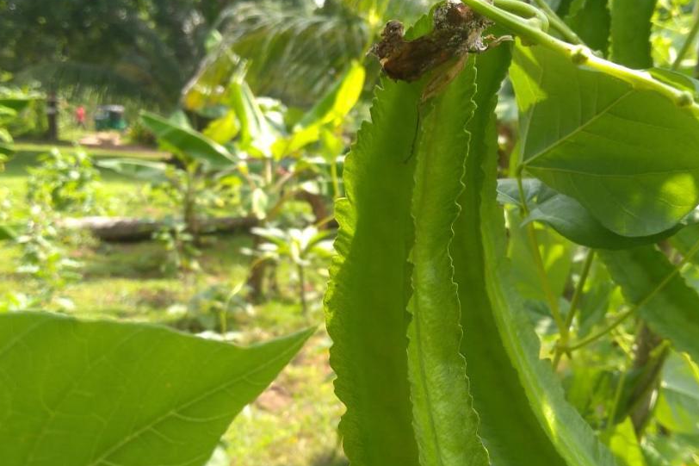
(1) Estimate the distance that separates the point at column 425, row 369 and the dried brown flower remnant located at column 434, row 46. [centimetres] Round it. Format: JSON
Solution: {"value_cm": 11}
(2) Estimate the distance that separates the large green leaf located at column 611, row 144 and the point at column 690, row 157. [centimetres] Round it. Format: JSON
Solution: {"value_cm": 3}
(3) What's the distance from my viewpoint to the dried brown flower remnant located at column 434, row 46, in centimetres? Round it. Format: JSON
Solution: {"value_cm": 28}
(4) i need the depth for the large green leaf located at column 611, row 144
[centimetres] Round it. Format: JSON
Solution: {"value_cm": 32}
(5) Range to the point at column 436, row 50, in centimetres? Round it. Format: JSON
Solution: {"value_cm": 28}
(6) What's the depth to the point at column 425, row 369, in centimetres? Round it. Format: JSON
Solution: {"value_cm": 29}
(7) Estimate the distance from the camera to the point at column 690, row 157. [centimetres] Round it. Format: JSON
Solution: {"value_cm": 31}
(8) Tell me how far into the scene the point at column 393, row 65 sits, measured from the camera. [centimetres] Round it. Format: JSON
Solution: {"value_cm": 28}
